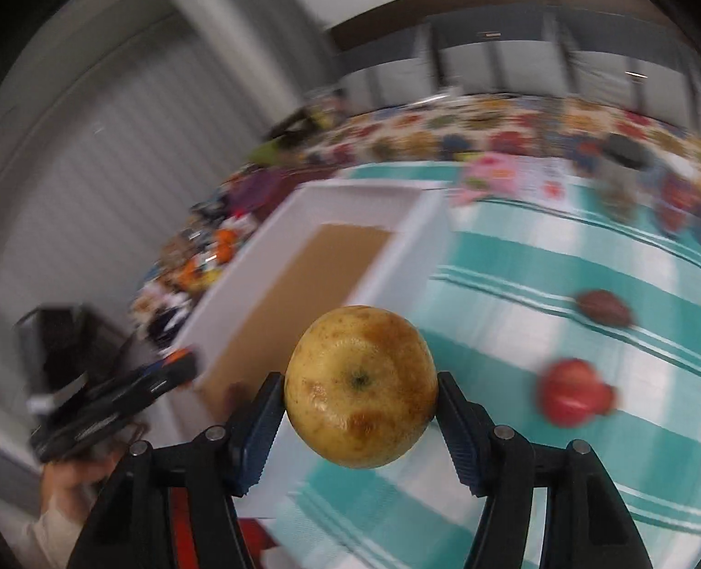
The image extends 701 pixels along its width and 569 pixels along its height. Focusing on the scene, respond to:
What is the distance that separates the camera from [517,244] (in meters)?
0.346

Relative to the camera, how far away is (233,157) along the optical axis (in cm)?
265.7

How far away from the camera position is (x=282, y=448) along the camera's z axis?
9.73 inches

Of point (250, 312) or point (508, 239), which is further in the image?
point (250, 312)

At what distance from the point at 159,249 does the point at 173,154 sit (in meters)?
0.997

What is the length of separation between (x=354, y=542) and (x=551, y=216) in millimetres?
508

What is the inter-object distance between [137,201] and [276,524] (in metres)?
2.960

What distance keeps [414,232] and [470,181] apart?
19.0 centimetres

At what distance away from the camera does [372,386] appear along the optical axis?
0.289 feet

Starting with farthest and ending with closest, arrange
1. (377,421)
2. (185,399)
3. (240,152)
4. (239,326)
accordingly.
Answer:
(240,152), (239,326), (185,399), (377,421)

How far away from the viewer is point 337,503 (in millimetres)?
247

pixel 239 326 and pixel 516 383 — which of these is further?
pixel 239 326

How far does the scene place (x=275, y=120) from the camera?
1.651m

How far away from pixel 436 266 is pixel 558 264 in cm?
17.2

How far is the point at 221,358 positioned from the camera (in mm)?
490

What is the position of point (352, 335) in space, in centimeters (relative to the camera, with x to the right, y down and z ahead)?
(0.1, 1.8, 9.7)

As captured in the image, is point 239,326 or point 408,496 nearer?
point 408,496

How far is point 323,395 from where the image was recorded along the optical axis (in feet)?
0.286

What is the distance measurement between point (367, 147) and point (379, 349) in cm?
104.9

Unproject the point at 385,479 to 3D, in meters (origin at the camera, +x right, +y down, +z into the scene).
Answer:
(0.037, 0.206, 0.246)

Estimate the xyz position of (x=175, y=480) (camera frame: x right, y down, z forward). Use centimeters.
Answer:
(-5.1, 5.4, 5.4)

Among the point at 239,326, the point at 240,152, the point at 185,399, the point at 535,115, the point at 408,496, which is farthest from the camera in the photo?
the point at 240,152

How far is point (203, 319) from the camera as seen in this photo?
0.458 metres
